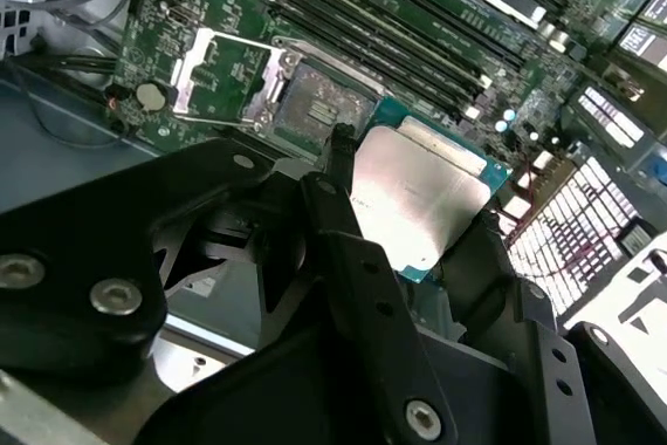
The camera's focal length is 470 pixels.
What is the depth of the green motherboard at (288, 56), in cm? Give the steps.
Real size ≈ 31.7 cm
Edge pixels: (121, 56), (589, 56)
Size in pixels = 589 - 121 = 468 px
Depth = focal length × real size / size in pixels = 470 × 31.7 / 468 = 31.8 cm
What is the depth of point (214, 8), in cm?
30.1
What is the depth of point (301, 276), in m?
0.09
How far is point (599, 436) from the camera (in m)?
0.09
